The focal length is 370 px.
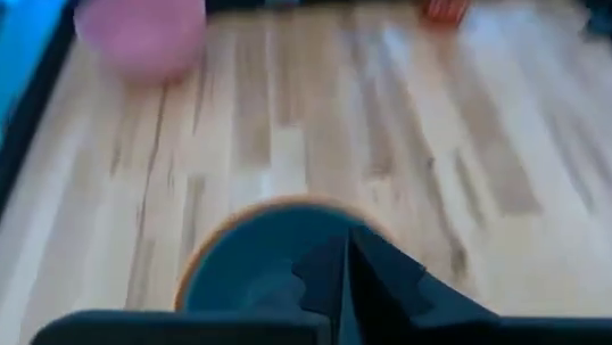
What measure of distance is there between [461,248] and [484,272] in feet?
0.090

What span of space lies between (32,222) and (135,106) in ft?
0.553

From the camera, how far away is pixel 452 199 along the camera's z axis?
0.361m

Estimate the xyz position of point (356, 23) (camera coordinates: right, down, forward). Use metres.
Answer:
(0.073, -0.213, 0.528)

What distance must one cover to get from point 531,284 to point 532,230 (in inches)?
2.10

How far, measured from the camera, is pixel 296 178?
384mm

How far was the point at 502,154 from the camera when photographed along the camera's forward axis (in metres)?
0.389

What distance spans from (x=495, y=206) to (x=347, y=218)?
0.567ft

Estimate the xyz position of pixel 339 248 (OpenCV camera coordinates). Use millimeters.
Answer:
(8, 18, 86)

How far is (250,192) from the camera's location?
37.7cm

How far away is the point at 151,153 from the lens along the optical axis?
0.411 meters

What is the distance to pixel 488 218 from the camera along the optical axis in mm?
348

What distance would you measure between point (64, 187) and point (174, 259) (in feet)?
0.515

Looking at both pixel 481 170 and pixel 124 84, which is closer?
pixel 481 170

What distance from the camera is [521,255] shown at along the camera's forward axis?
0.326 m

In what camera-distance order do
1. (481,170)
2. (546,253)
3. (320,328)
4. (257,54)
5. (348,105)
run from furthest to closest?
(257,54)
(348,105)
(481,170)
(546,253)
(320,328)

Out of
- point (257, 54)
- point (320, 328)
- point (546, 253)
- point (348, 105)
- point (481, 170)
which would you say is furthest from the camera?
point (257, 54)

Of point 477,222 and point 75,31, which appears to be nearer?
point 477,222

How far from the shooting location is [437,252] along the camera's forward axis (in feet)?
1.090

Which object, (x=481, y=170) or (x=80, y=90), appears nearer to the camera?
(x=481, y=170)

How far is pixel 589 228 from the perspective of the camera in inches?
13.25

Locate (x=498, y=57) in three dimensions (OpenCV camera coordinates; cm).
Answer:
(25.0, -14.9, 47.3)

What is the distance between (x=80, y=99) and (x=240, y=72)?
0.202m
